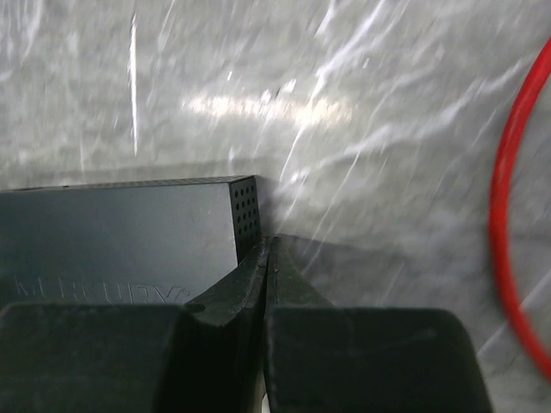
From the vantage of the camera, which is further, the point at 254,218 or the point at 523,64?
the point at 254,218

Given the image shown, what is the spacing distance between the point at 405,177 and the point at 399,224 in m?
0.02

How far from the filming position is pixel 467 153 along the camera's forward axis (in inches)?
4.74

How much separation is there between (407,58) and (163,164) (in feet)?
0.38

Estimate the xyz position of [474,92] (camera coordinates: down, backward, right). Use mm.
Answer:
(-39, -116, 67)

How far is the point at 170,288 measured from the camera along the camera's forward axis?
0.14m

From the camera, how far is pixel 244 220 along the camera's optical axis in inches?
5.38

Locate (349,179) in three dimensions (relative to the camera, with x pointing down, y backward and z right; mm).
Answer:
(-10, -136, 27)

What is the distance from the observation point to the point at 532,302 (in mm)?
122

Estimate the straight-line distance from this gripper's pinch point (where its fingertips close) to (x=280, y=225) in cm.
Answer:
1.0

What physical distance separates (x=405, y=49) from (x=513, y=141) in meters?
0.05

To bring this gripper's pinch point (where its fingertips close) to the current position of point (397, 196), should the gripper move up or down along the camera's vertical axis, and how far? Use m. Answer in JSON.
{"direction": "up", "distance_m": 0.022}

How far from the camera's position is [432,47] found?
0.12 metres

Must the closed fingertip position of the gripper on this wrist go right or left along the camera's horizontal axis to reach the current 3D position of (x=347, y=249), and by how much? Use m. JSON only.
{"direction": "right", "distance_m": 0.032}

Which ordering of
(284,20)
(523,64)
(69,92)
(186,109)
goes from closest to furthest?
(523,64)
(284,20)
(186,109)
(69,92)

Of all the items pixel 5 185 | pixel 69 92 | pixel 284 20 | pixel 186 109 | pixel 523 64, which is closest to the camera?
pixel 523 64

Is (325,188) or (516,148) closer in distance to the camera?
(516,148)

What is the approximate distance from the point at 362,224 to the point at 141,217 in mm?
91

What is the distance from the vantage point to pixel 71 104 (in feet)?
0.58

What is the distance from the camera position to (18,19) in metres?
0.18

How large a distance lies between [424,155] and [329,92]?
0.04 meters

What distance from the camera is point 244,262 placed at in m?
0.11

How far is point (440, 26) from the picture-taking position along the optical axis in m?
0.12

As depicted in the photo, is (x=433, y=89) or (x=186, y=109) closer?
(x=433, y=89)

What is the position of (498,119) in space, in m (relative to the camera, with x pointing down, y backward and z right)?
(-0.029, -0.115, 0.075)

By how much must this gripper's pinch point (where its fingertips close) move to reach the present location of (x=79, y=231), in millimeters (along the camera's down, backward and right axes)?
(-6, -2, -86)

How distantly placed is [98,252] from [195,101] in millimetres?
80
